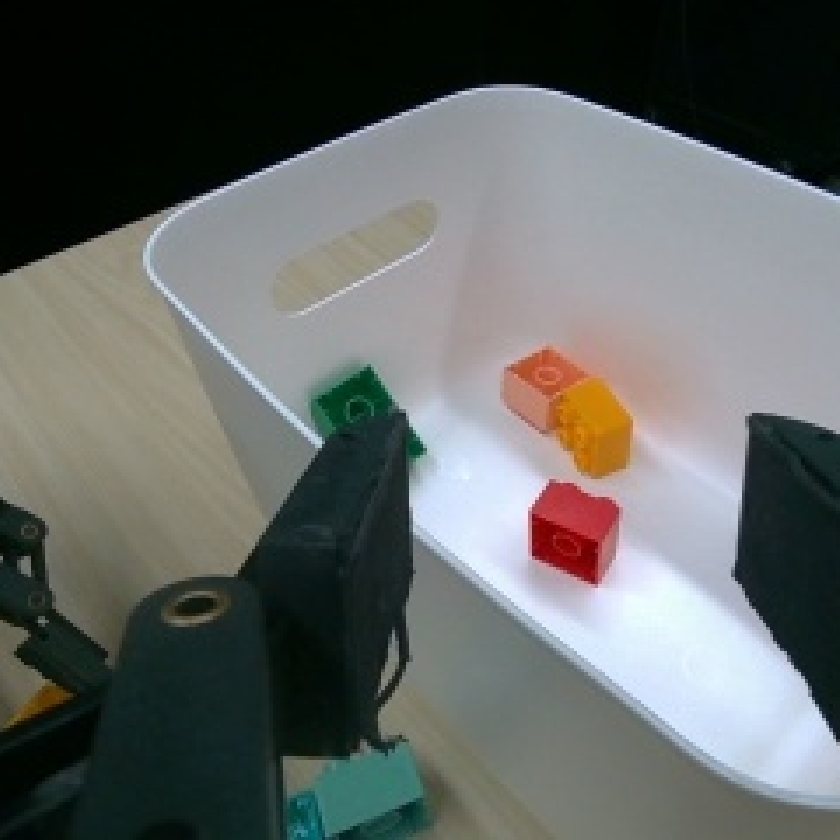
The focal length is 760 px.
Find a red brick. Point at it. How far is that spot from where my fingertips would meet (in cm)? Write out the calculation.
Where the fingertips would meet: pixel (573, 463), depth: about 11.2 cm
Red brick: pixel (575, 526), depth: about 29.7 cm
Forward = object depth - fingertip depth = 29.7 - 11.2 = 18.5 cm
Right of the fingertips: about 1.5 cm
Down from the fingertips: about 3.6 cm
Distance = sqrt(forward^2 + right^2 + down^2) = sqrt(18.5^2 + 1.5^2 + 3.6^2) = 18.9 cm
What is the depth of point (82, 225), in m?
0.90
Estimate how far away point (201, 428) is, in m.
0.39
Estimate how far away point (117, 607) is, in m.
0.31
